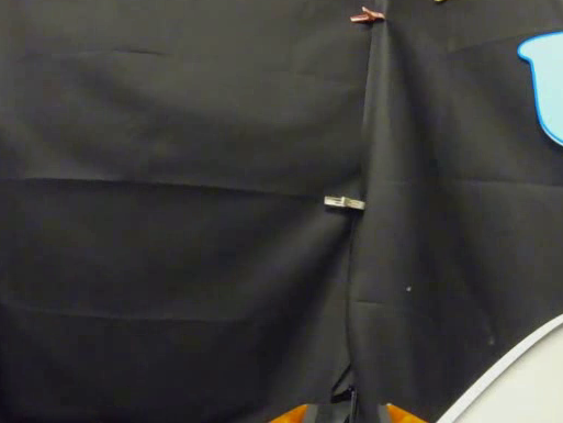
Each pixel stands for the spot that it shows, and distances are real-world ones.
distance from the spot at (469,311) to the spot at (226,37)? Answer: 990 mm or so.
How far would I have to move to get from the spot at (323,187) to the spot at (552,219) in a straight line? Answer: My estimate is 583 mm.
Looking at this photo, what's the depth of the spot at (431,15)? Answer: About 877 mm.
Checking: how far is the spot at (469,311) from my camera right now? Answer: I'd estimate 728 mm.
